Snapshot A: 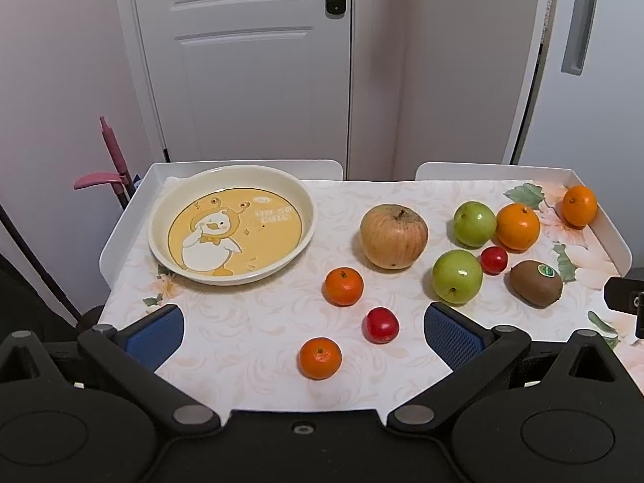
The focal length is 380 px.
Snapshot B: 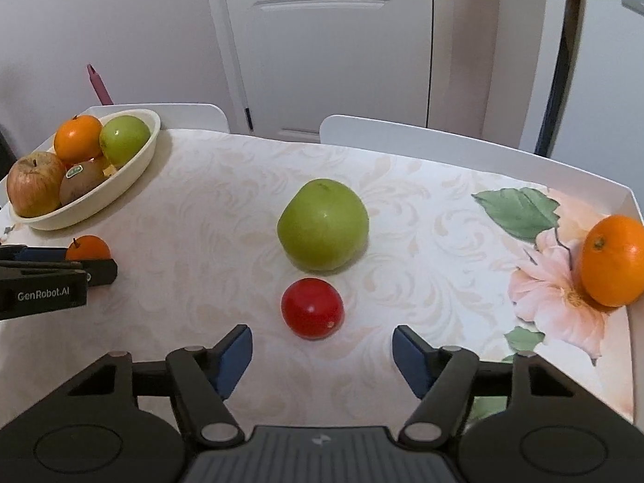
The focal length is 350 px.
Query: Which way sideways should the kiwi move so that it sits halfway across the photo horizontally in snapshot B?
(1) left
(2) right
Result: (2) right
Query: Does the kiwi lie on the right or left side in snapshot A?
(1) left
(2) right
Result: (2) right
